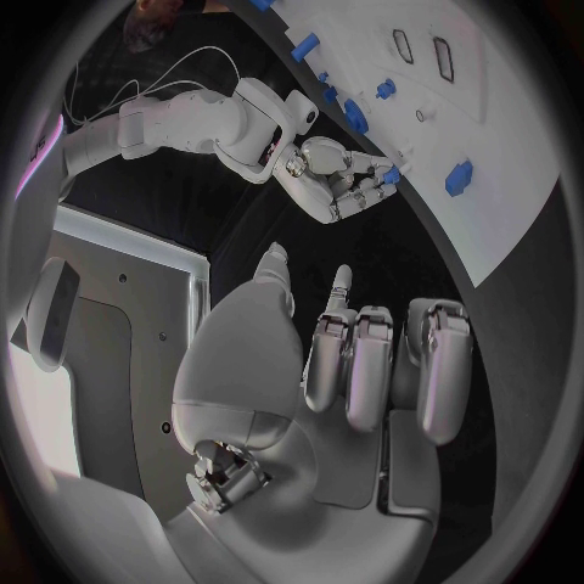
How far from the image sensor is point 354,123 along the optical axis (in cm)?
23.2

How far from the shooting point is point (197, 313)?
150.8 centimetres

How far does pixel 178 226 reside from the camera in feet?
4.489

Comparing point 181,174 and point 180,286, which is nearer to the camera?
point 181,174

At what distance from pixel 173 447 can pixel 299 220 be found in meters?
1.647

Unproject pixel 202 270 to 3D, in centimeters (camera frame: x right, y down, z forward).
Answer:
(-101.6, -18.0, 169.6)

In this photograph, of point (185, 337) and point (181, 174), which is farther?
point (185, 337)

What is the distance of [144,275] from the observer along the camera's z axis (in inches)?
48.85

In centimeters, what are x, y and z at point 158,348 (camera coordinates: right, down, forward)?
(-118.8, 41.3, 114.2)

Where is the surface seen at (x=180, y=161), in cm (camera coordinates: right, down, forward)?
(-79.6, -73.6, 87.7)

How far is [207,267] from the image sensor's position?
69.02 inches

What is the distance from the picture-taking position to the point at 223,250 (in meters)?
1.397

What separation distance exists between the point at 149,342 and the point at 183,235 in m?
0.924

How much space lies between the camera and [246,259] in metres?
1.047

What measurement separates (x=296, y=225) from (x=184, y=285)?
141.2cm

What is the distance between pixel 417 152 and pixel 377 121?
9.1 centimetres

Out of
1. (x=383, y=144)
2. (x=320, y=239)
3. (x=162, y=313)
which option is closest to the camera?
(x=383, y=144)

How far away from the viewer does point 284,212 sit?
787 millimetres

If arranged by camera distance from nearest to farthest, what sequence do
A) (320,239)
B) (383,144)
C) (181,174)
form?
1. (383,144)
2. (320,239)
3. (181,174)

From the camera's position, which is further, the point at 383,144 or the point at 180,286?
the point at 180,286

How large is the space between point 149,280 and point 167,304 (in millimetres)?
287

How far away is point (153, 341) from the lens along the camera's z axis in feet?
3.718

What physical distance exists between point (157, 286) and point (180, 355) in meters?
0.603
